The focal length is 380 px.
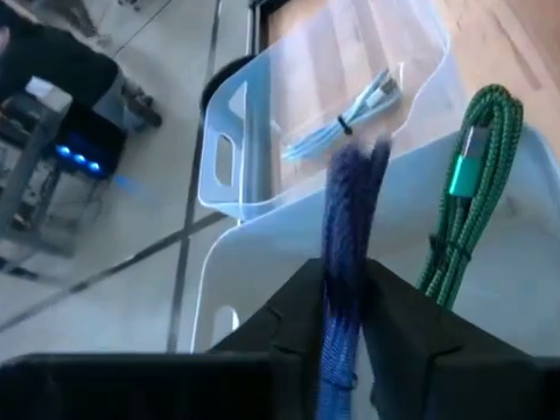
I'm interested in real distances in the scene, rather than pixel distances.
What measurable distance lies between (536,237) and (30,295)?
147.87 inches

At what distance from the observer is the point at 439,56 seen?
30.2 centimetres

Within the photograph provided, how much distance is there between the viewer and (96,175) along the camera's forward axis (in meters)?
3.376

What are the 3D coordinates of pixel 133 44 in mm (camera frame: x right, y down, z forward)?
(-1749, -1988, 4728)

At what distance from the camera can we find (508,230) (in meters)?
0.201

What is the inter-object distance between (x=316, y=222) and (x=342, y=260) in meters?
0.129

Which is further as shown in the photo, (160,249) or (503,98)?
(160,249)

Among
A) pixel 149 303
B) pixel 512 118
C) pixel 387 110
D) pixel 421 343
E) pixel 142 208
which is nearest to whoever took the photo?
pixel 421 343

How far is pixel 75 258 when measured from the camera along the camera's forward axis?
304.3 cm

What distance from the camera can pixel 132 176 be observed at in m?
3.080

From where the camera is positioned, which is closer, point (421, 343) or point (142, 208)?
point (421, 343)

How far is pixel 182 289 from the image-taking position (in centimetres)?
194.5

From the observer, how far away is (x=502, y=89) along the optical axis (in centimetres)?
14.1

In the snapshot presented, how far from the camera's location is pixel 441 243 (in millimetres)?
162

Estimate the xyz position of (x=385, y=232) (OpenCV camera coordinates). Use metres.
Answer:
(0.065, 0.014, 0.226)

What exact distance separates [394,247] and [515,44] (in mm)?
173

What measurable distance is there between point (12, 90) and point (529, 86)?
12.122 feet

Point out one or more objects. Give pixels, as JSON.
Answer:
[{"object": "green cable", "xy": [476, 175]}, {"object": "purple braided cable", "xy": [348, 222]}]
